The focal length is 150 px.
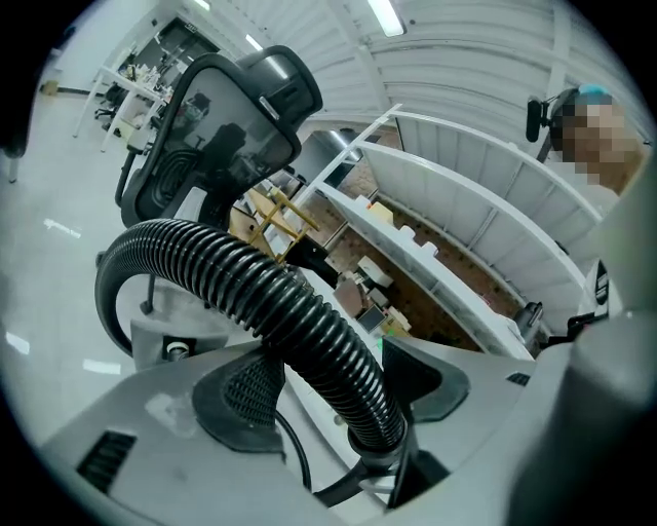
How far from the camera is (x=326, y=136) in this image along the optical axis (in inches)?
63.15

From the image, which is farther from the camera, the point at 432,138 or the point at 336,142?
the point at 336,142

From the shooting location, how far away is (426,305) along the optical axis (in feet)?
3.401

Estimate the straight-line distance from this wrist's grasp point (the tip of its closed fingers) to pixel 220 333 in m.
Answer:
0.464

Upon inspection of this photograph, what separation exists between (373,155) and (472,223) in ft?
2.571

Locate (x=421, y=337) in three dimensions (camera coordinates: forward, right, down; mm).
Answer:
(988, 652, 553)

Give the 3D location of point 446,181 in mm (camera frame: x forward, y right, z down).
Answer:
(626, 569, -408)

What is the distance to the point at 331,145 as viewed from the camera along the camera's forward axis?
149.6 cm

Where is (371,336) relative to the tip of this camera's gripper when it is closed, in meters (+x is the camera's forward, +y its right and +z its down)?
(0.551, 0.168, 0.286)

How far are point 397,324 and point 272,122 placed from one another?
113.0 centimetres

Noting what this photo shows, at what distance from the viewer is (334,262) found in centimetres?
154.3

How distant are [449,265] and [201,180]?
151.9 cm

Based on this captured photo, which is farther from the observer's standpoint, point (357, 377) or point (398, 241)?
point (398, 241)

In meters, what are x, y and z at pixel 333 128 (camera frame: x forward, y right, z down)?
(2.382, 0.008, -2.503)

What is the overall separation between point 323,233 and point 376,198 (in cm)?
67.2

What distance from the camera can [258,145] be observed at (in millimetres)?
442

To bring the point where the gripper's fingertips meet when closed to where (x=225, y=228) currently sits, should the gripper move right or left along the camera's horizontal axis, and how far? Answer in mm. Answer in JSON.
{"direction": "left", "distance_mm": 531}

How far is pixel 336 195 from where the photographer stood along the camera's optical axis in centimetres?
87.9

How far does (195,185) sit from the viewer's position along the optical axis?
40.2 cm

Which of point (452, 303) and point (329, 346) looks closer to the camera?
point (329, 346)

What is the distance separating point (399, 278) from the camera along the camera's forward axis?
1190mm

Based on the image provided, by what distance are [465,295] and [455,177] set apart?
1.760 ft

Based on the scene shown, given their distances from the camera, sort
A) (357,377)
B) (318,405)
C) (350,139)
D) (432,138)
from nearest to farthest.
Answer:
(357,377) → (318,405) → (432,138) → (350,139)

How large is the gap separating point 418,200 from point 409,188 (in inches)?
4.85

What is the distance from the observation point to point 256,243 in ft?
3.075

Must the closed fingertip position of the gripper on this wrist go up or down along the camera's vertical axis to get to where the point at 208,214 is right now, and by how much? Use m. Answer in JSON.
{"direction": "up", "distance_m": 0.249}

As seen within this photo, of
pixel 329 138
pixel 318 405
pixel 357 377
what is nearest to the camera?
pixel 357 377
